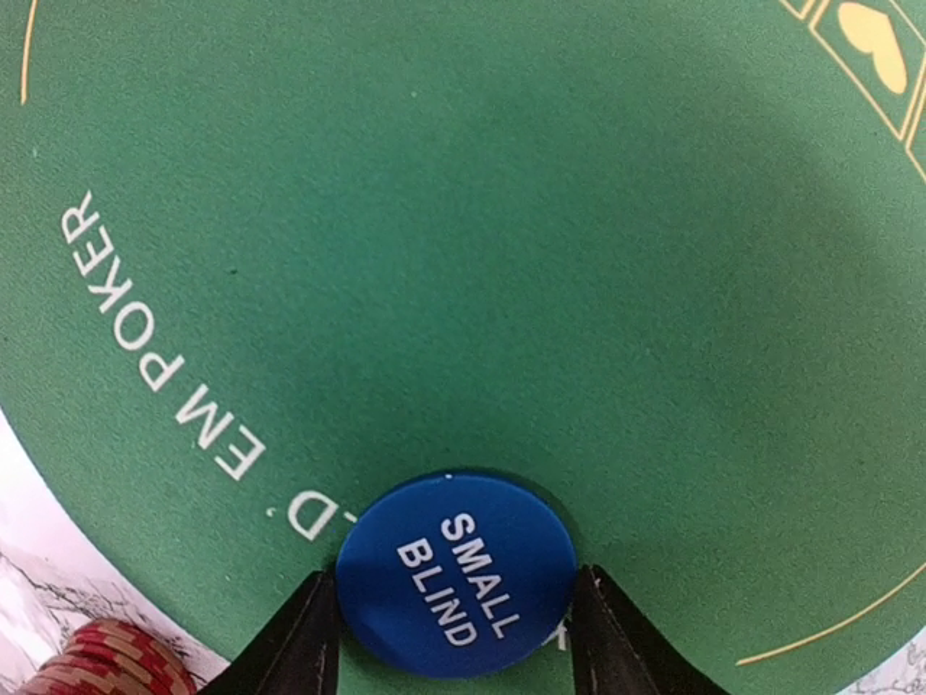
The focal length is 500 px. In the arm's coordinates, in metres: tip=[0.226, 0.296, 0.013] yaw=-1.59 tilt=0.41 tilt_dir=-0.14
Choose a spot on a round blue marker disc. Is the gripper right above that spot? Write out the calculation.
Round blue marker disc: at (459, 572)
Spot straight below the gripper: (456, 596)
Gap right in the image ≈ 0.000 m
Gap up in the image ≈ 0.008 m
Image right, in the arm's axes = (cos(yaw), sin(yaw)) = (cos(-1.59), sin(-1.59)) = (-0.019, -1.000)
Image up, in the arm's axes = (-sin(yaw), cos(yaw)) = (1.000, -0.019)
Move = gap right * image right + gap up * image up = 0.000 * (-0.019, -1.000) + 0.008 * (1.000, -0.019) = (0.008, 0.000) m
Target = tip + move = (0.226, 0.296) + (0.008, 0.000) = (0.234, 0.296) m
Distance to move = sqrt(0.008^2 + 0.000^2) = 0.008 m
Lined up (within 0.02 m)? 0.008 < 0.02, so yes
